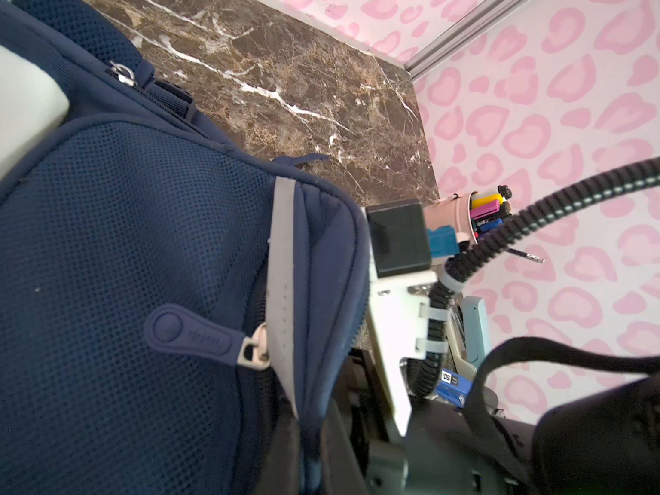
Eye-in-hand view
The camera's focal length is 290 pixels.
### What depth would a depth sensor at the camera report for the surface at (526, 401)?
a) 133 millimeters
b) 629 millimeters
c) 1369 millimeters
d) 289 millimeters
b) 629 millimeters

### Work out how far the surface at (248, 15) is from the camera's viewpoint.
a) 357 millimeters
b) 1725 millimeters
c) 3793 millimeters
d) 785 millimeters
a) 357 millimeters

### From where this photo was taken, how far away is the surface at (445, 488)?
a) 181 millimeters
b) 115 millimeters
b) 115 millimeters

